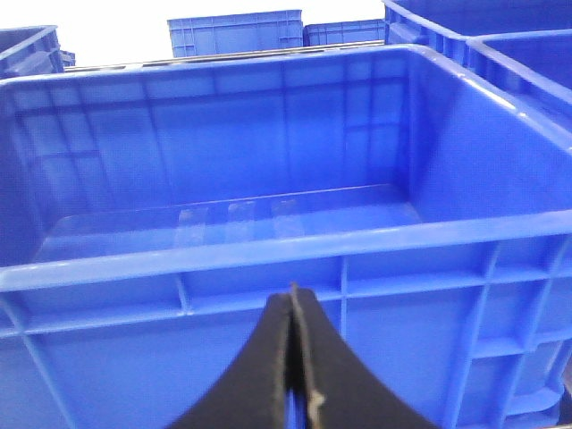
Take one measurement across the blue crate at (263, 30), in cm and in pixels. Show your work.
Actual size: about 41.7 cm
Opposite edges: (171, 38), (302, 28)
Size in the image = sqrt((302 - 171)^2 + (38 - 28)^2) = 131 px
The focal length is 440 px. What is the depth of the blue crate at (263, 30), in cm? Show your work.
Distance = focal length * actual size / size in the image = 440 * 41.7 / 131 = 140.1 cm
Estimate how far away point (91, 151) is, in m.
0.468
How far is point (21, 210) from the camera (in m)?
0.433
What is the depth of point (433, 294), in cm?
20.1
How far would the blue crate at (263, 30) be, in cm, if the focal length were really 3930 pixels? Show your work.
Distance = focal length * actual size / size in the image = 3930 * 41.7 / 131 = 1251.0 cm
